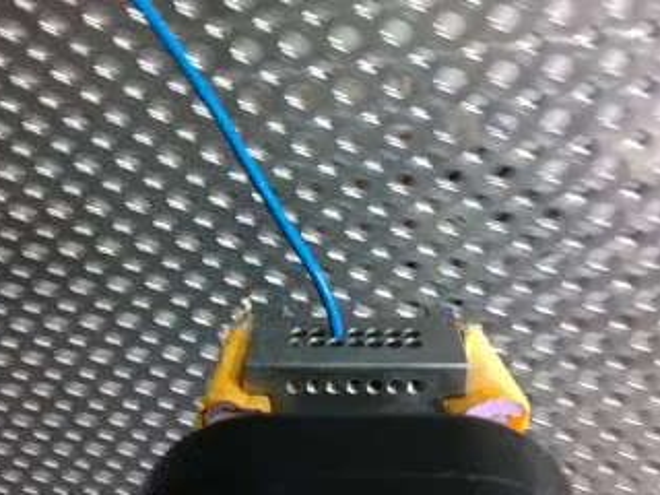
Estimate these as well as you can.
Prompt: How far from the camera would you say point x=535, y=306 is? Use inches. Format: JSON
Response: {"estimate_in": 10.7}

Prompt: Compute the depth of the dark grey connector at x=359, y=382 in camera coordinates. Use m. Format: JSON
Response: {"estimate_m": 0.116}

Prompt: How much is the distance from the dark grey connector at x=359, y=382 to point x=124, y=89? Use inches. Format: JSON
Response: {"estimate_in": 7.9}

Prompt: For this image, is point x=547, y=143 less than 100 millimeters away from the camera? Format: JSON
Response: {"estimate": false}

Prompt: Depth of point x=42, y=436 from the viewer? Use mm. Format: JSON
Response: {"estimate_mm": 352}

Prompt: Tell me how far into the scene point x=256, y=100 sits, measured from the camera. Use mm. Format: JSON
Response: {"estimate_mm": 261}

